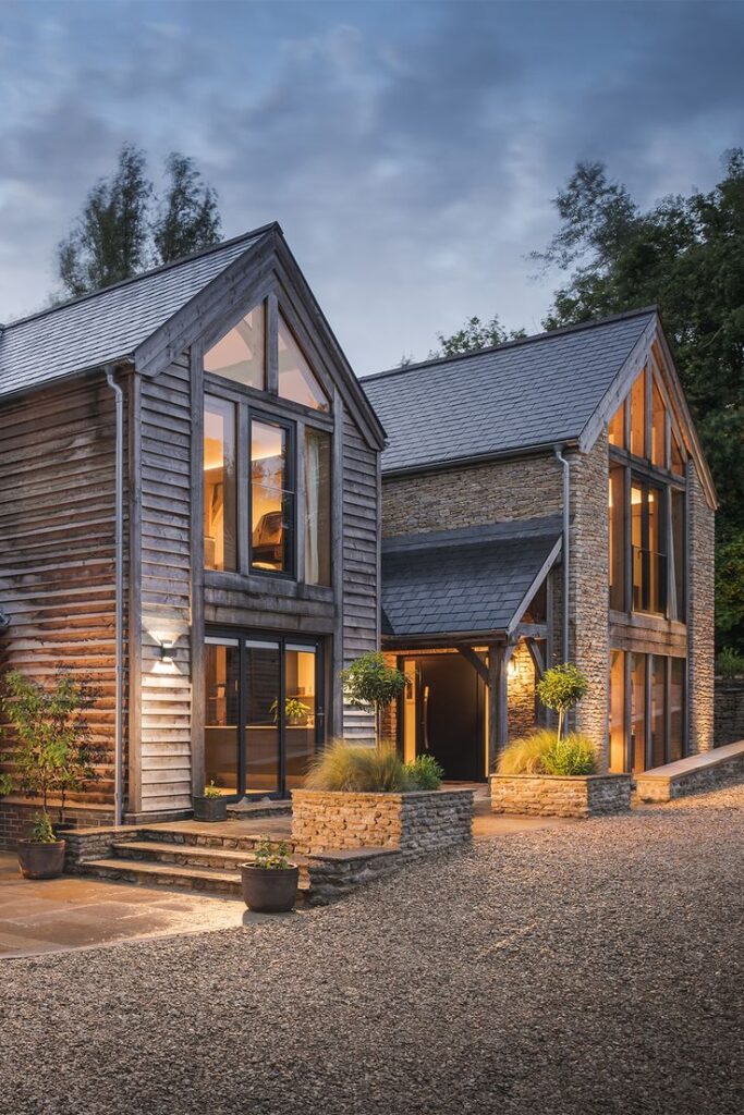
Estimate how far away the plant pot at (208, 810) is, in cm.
1316.4
